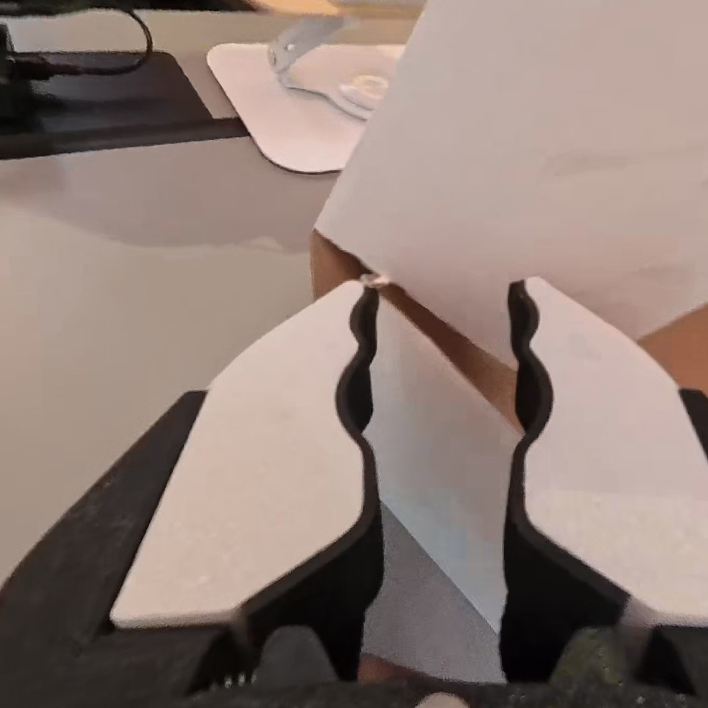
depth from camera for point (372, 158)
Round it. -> 6 inches
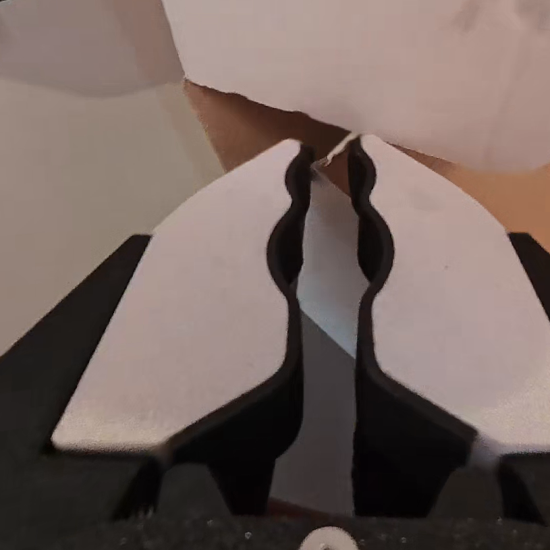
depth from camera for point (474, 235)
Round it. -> 4 inches
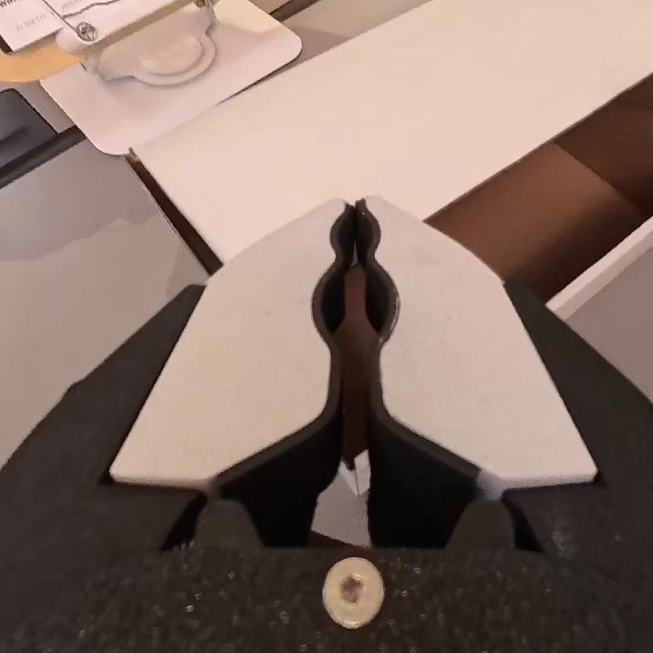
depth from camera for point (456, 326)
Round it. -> 3 inches
